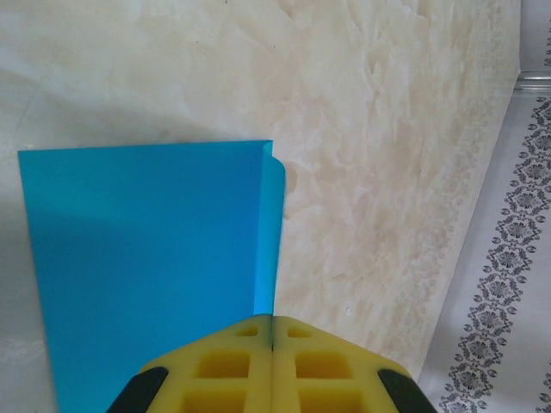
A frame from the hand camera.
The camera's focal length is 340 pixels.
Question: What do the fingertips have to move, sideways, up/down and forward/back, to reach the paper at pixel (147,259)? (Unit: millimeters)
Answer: 43 left / 6 up / 27 forward

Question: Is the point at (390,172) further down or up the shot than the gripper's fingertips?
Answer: up

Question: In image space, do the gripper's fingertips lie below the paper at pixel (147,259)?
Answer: yes

